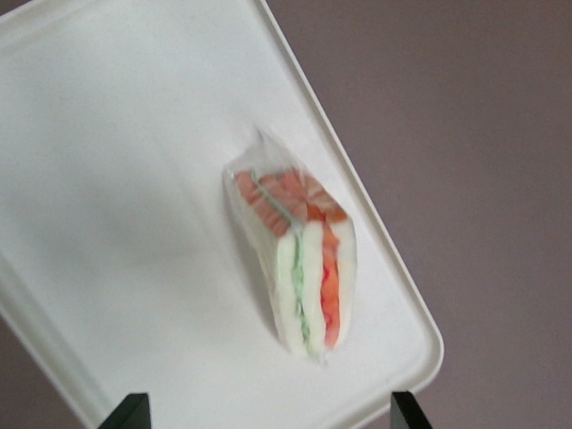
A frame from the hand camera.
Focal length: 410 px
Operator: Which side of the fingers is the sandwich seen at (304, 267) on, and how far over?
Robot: 1.2 centimeters right
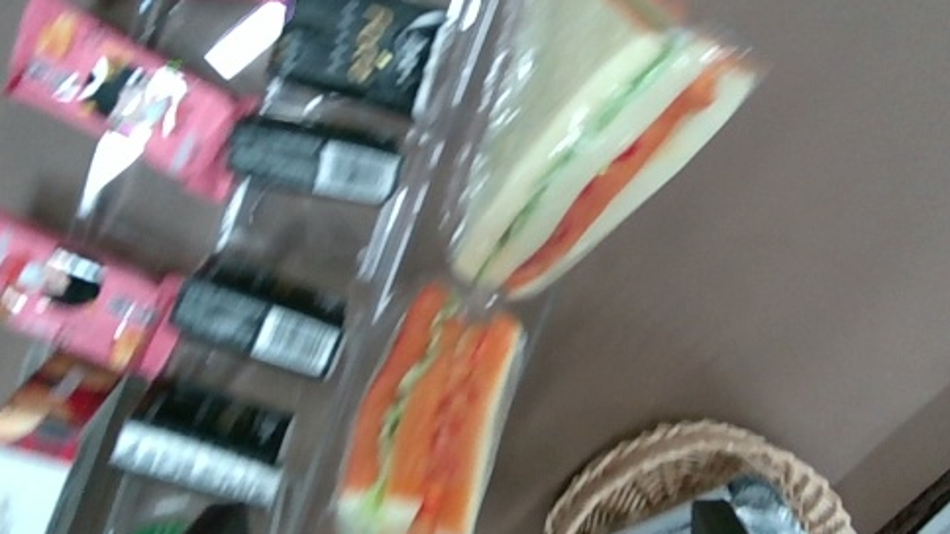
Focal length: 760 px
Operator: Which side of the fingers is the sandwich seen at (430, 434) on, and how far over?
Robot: 2.4 centimeters left
